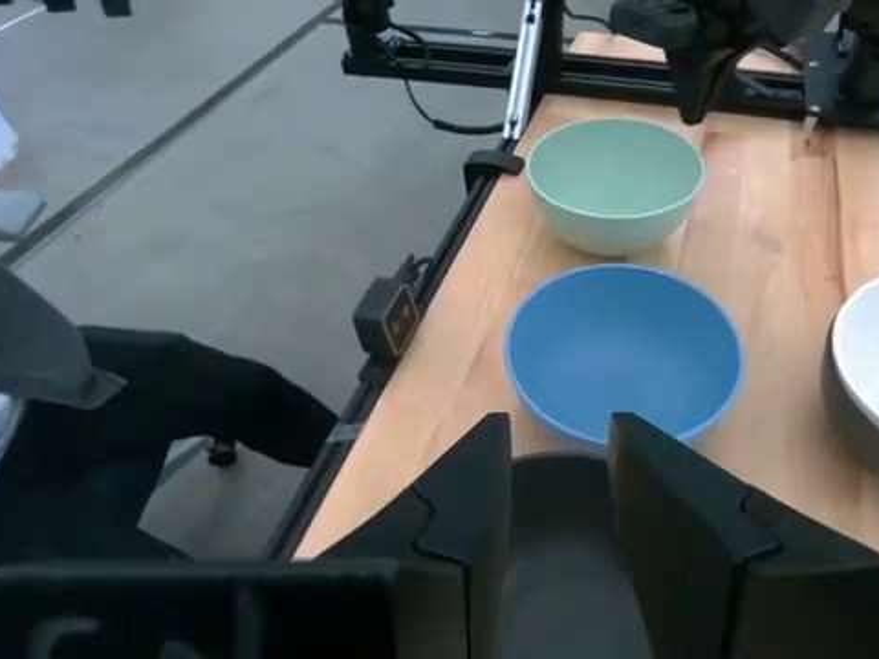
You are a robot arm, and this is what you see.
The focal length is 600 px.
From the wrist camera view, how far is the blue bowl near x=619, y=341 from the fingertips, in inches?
13.6 inches.

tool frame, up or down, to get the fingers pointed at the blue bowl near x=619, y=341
Down.

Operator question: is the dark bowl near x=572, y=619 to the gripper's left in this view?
No.

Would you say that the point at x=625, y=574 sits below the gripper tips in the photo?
Yes.

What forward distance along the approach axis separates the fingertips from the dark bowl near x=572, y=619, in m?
0.138 meters.

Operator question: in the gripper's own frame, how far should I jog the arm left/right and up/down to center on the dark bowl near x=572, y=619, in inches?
Right: 0.8 inches / down: 7.5 inches.

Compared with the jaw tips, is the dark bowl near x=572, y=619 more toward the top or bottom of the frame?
Bottom.

